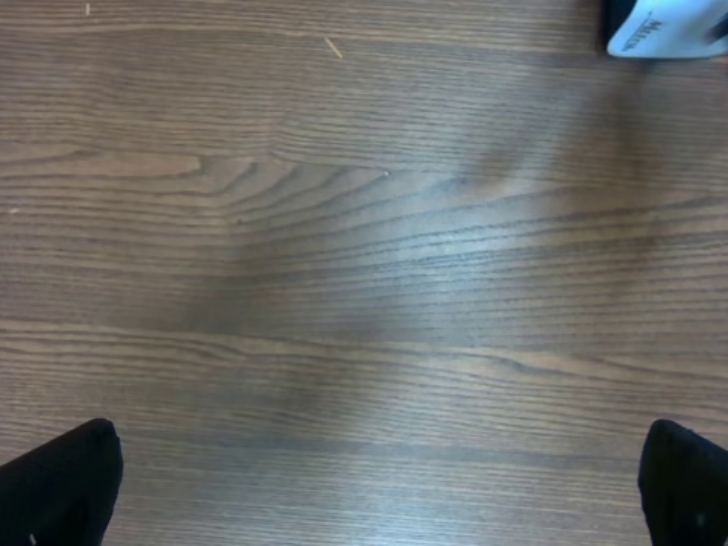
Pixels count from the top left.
Operator: i need the depth for the surface at (260, 458)
Give it in mm. Number only.
Robot: 352
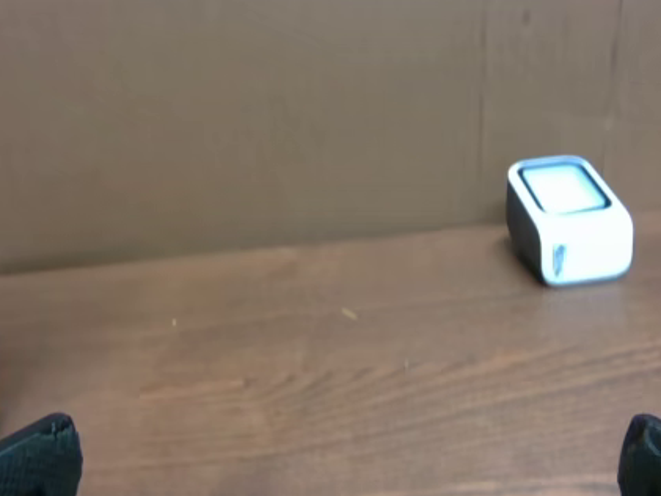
Operator: i need the depth for the surface at (391, 129)
Give it in mm. Number only.
Robot: 599
